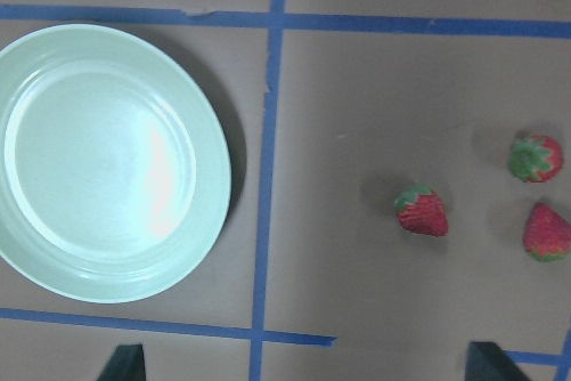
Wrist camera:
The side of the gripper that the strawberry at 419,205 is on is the right.
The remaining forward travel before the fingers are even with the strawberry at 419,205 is 0.202 metres.
